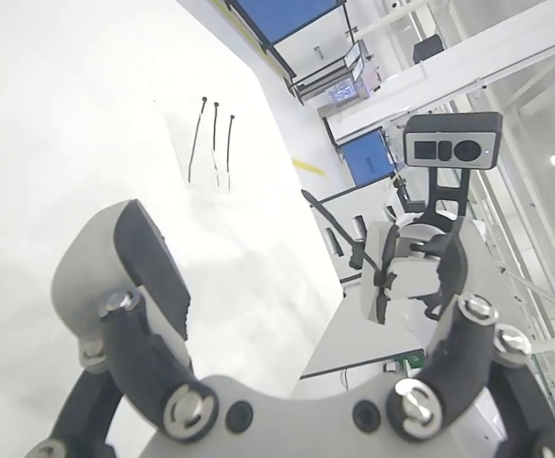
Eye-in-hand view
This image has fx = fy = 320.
Distance from camera to the table at column 15, row 31: does it exceed 9.8 centimeters?
Answer: yes
Is it the surface at column 376, row 135 or the surface at column 148, row 154 that's farther from the camera? Reply in plain English.
Answer: I think the surface at column 376, row 135.
the depth at the surface at column 169, row 62? Reply in plain English.
Answer: I'd estimate 38.3 centimeters.
In this picture, how far from the camera is the surface at column 214, row 355? Reply in plain English.
Answer: 29.0 centimeters.
Give me the range from the camera to the surface at column 200, row 5. Reply in plain English.
Answer: Around 196.5 centimeters.
